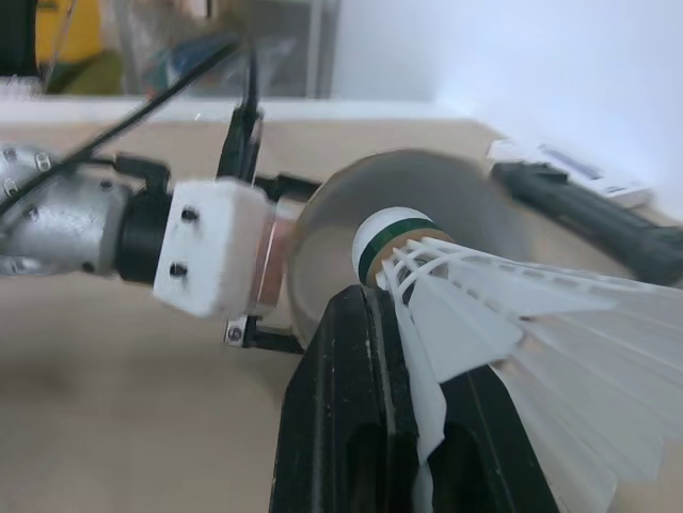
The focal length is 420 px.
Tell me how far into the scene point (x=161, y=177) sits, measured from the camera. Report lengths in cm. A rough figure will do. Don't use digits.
twenty centimetres
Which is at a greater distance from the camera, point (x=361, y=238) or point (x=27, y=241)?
point (x=27, y=241)
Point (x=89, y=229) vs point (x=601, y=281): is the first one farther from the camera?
yes
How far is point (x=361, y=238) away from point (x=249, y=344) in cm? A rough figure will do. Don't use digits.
twelve centimetres
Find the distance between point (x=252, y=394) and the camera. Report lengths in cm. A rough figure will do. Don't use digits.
twenty-two centimetres
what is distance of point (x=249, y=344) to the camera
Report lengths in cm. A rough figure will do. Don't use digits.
twenty centimetres
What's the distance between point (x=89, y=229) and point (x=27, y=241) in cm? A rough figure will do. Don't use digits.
two centimetres
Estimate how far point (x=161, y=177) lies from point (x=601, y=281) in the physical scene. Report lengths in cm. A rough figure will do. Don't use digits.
nineteen centimetres
